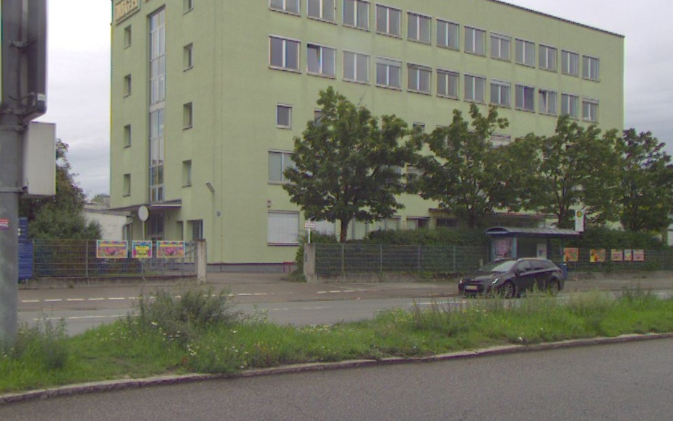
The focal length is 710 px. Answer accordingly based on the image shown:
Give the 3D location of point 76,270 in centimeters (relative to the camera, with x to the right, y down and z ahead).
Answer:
(-919, 200, 2411)

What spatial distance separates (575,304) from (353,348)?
6901 mm

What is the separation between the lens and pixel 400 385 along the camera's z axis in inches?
296

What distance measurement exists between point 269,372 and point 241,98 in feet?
112

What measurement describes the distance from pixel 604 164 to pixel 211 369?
40.4 meters

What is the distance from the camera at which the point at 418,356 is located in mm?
9459

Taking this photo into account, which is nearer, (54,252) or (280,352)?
(280,352)

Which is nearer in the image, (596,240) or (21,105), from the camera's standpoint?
(21,105)

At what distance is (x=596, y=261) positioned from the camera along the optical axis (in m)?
45.4

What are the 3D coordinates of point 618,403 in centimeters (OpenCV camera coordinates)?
(266, 179, 742)

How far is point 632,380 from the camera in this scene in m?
8.72

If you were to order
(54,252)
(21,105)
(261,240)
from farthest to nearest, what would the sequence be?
1. (261,240)
2. (54,252)
3. (21,105)

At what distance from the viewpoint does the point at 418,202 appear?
164ft

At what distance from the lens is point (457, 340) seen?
414 inches

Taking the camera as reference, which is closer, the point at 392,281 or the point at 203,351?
the point at 203,351

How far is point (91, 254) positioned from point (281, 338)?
18.0 metres

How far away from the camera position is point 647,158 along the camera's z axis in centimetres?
4923

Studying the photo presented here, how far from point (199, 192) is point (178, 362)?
3297 centimetres

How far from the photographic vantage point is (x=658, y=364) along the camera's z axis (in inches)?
383

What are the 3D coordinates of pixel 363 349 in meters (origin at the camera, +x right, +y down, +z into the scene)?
(0.31, 1.67, 9.07)

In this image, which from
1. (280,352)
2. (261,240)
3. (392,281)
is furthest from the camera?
(261,240)

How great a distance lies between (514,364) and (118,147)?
4335 centimetres

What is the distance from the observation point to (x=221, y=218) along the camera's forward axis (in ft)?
130
